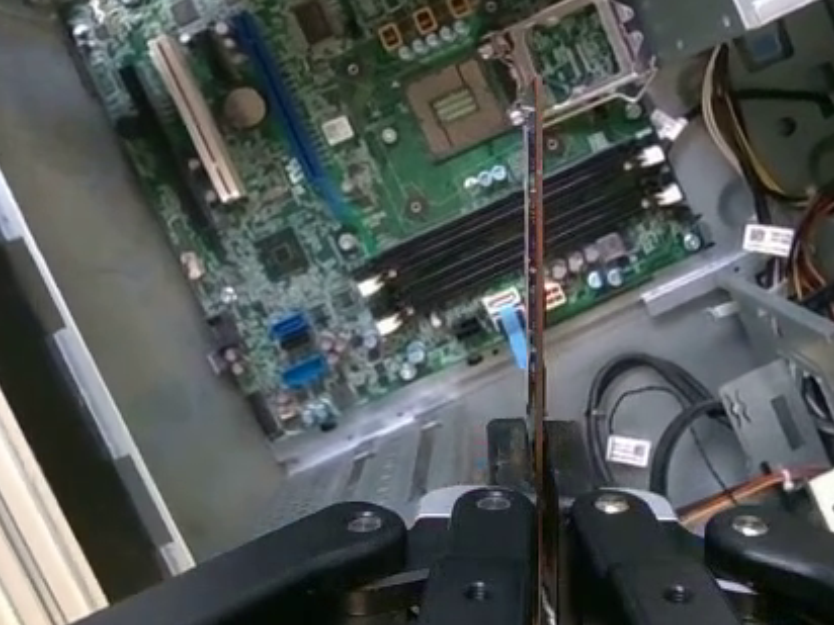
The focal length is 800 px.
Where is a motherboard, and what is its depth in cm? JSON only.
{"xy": [308, 94], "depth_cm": 39.5}
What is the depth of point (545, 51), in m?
0.39
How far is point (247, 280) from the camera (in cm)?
39.9
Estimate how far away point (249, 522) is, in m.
0.35
